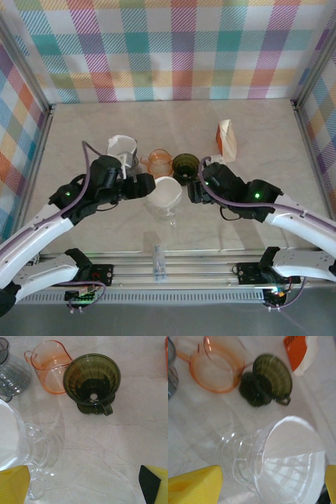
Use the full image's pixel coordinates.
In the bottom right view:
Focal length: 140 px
The left/right gap between the gripper fingers and the filter @ (295, 451) measures 0.032 meters to the right.
The filter @ (295, 451) lies ahead of the gripper tips, along the gripper axis, by 0.089 meters.
